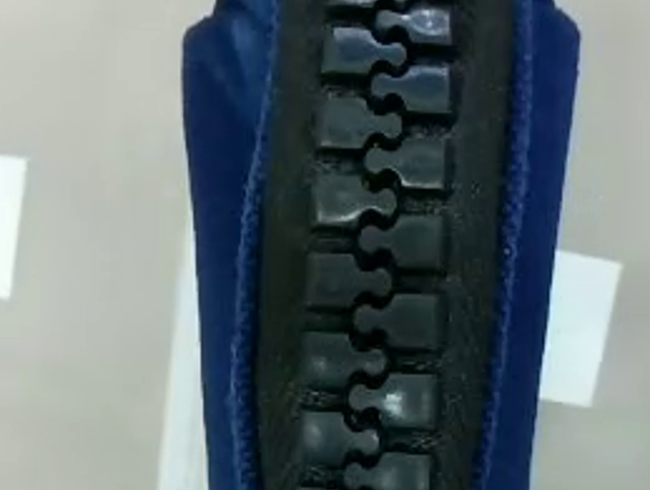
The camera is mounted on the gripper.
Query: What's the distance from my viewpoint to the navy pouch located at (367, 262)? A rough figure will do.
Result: about 0.08 meters
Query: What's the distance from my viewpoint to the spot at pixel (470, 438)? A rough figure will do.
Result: about 0.08 meters
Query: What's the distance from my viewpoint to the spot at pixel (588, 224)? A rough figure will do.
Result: about 0.29 meters
